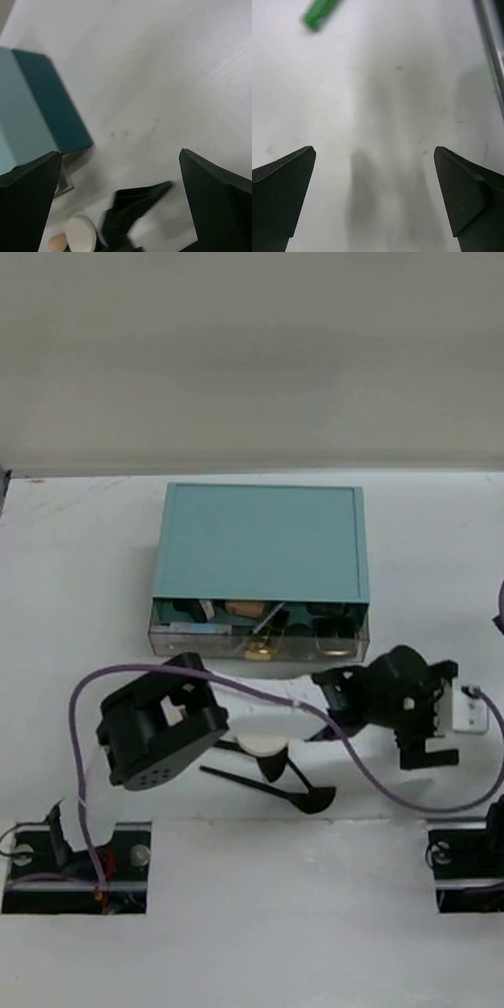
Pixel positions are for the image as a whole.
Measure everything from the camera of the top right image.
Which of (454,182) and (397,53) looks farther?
(397,53)

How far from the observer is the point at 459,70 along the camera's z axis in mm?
197

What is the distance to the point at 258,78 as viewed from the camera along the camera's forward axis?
0.811 feet

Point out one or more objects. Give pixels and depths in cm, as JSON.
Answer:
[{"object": "green pencil", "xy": [322, 14], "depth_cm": 23.7}, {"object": "tabletop", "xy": [389, 78], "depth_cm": 21.1}]

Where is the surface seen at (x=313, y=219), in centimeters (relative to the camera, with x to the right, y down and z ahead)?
(-6.4, 9.3, 20.4)

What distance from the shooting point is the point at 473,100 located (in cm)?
19.0

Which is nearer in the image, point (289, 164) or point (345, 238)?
point (289, 164)

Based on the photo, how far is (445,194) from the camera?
12.4 cm

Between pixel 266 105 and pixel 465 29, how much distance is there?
23.0 cm

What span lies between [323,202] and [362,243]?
54mm

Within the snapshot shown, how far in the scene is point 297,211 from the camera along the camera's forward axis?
120 mm

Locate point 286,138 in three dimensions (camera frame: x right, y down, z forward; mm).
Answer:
(-99, 13, 225)

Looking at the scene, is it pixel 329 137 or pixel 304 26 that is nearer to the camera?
pixel 329 137

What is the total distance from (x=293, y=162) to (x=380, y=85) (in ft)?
0.411

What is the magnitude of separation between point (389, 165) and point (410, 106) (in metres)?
0.061

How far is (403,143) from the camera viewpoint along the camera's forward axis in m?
0.197

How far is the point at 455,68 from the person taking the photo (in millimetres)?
199

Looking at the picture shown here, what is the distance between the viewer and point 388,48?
217mm
